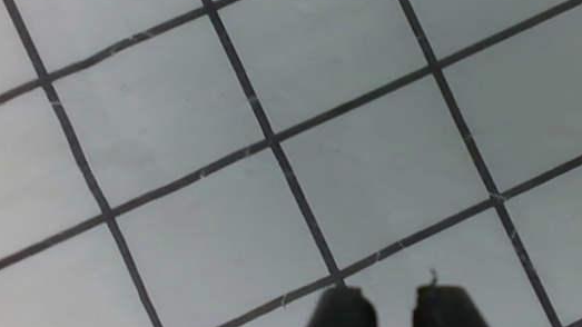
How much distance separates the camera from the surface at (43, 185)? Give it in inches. 10.5 inches
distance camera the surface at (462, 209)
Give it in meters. 0.262 meters
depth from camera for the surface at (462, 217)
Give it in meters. 0.262 meters
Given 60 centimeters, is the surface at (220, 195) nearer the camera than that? Yes
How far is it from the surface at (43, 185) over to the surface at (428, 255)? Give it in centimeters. 10.1 centimeters
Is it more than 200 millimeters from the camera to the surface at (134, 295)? Yes
